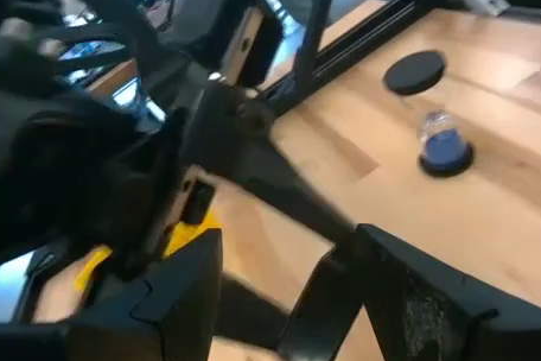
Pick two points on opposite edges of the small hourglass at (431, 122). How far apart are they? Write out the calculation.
Physical size ≈ 10.8 cm
Endpoints: (409, 55), (449, 176)
Apparent size = √((449 − 409)² + (176 − 55)²) = 127 px
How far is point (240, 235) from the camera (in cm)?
42.2
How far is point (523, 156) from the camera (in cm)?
30.2
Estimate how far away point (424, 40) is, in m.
0.504
